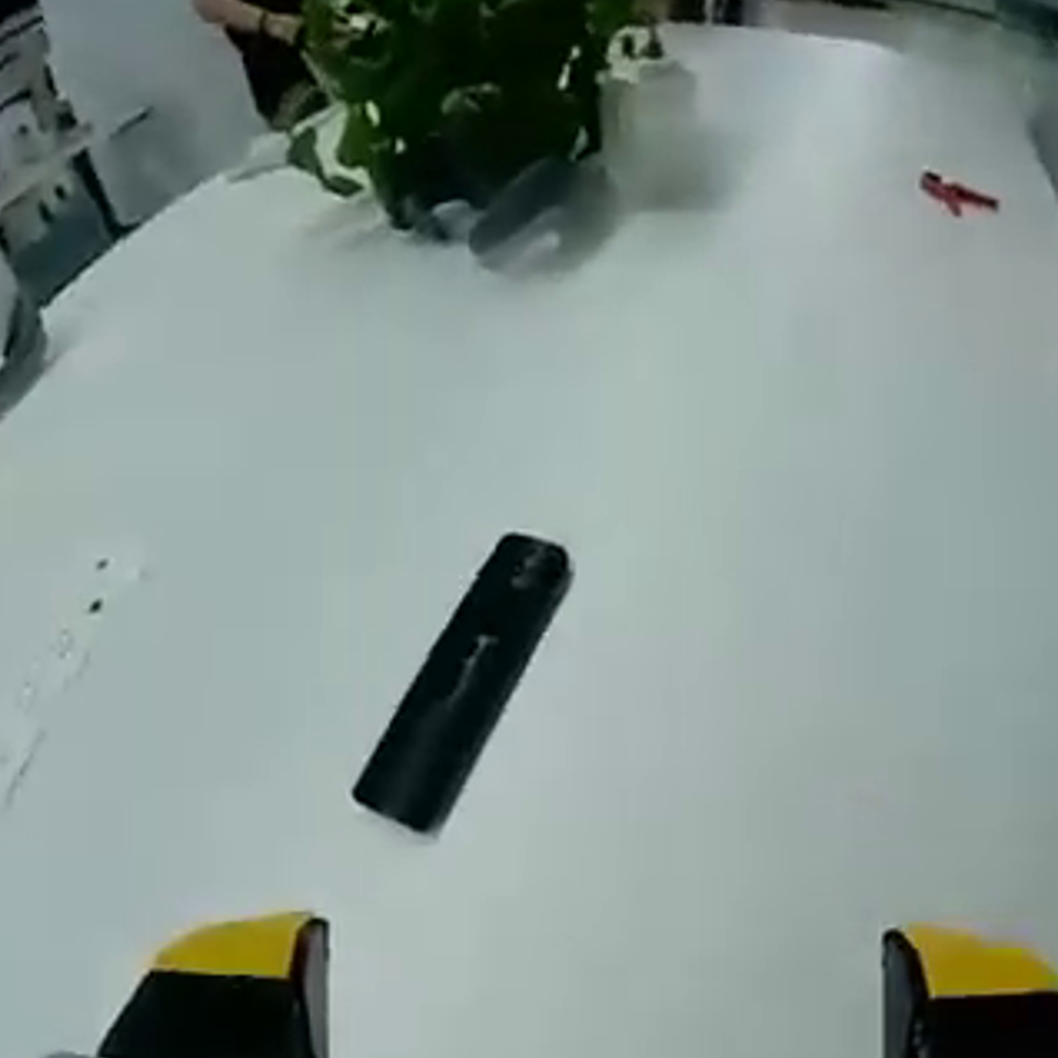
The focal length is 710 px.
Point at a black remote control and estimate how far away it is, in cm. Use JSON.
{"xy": [467, 680], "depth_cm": 30.6}
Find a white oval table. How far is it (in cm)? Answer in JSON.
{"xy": [776, 590], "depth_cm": 33.5}
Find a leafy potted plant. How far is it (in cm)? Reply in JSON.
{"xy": [477, 58], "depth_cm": 46.1}
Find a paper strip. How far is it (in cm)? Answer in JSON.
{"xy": [28, 706], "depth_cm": 31.9}
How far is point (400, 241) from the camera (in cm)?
58.2
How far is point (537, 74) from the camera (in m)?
0.487
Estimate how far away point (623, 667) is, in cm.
31.8
